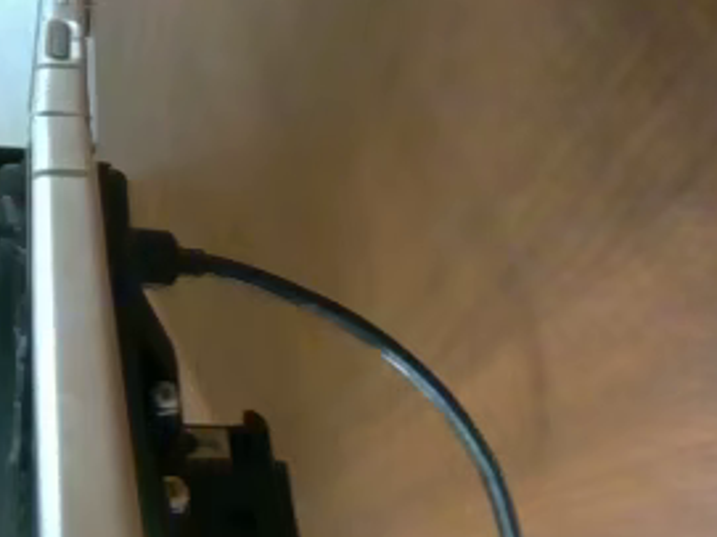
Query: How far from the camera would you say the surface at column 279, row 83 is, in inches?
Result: Somewhere near 17.2 in.
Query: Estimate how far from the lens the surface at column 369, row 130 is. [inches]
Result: Approximately 15.0 in.
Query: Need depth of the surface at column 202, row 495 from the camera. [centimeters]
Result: It's about 18.1 cm away.
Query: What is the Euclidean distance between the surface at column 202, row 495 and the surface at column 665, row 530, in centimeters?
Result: ~18.7 cm
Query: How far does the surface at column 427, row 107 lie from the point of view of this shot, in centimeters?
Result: Approximately 33.7 cm.
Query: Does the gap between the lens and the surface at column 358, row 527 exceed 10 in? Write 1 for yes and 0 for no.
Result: 1
